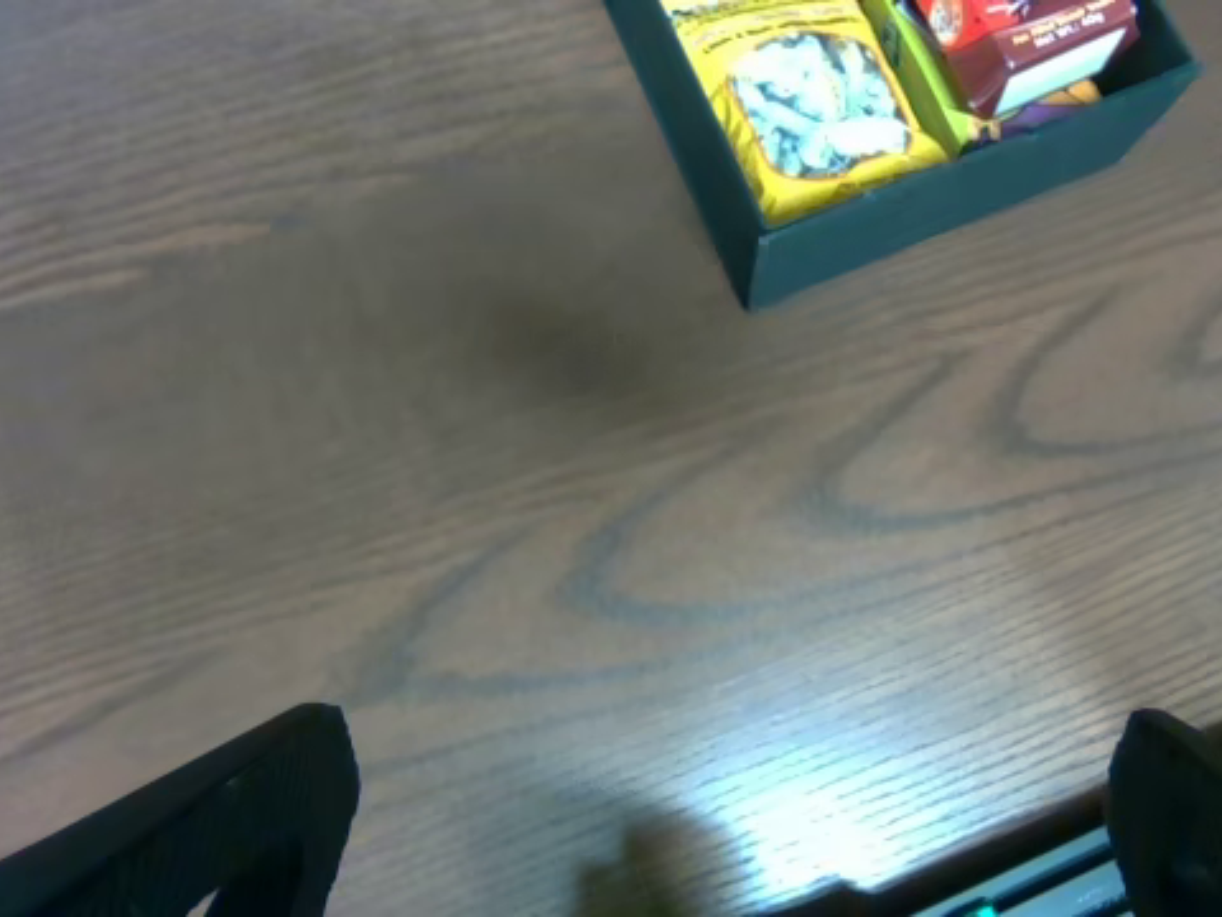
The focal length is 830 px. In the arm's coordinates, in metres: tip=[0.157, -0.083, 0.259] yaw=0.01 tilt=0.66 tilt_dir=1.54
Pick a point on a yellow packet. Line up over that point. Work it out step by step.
Yellow packet: pixel (828, 138)
Where the gripper would land: (698, 662)
Gap right in the picture ≈ 0.053 m
Gap up in the picture ≈ 0.228 m
Picture right, in the arm's axes = (cos(yaw), sin(yaw)) = (cos(0.01), sin(0.01)) = (1.000, 0.010)
Picture up, in the arm's axes = (-sin(yaw), cos(yaw)) = (-0.010, 1.000)
Move = gap right × picture right + gap up × picture up = 0.053 × (1.000, 0.010) + 0.228 × (-0.010, 1.000) = (0.051, 0.229) m
Goal = tip + move = (0.157, -0.083) + (0.051, 0.229) = (0.208, 0.146) m
Length of the move = √(0.051² + 0.229²) = 0.235 m
Lined up before the move (within 0.02 m)? 0.235 ≥ 0.02, so no
